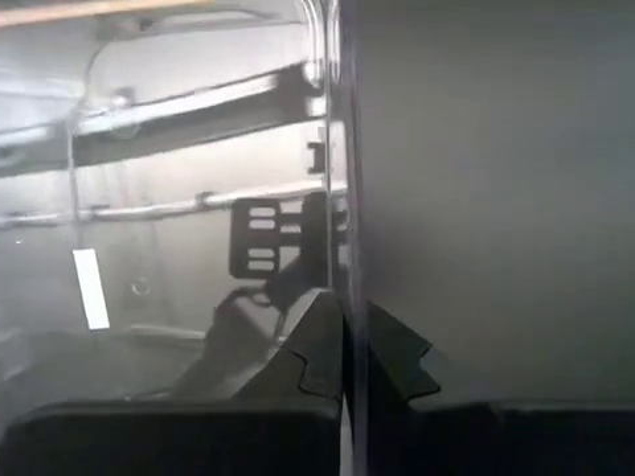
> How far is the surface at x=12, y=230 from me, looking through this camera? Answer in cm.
18.8
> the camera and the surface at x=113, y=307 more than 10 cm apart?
yes
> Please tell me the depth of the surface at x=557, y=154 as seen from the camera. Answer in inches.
8.0
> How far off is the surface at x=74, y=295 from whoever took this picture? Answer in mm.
189
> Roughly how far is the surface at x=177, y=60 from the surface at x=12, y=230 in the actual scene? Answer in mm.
107
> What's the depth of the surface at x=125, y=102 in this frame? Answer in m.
0.183
